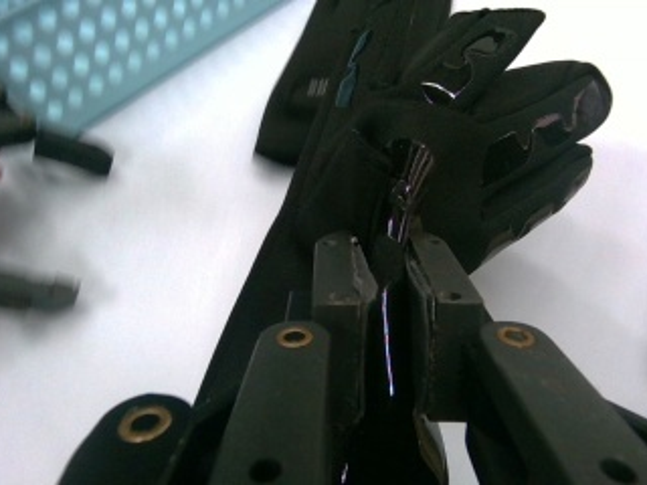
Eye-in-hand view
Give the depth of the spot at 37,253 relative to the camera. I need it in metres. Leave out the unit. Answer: 0.259
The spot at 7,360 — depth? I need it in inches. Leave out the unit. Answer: 8.8
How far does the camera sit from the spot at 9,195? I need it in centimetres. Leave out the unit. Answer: 28.9
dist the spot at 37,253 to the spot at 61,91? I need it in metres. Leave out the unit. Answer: 0.104
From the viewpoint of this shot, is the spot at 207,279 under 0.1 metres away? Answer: no
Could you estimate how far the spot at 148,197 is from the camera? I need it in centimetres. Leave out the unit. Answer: 26.8
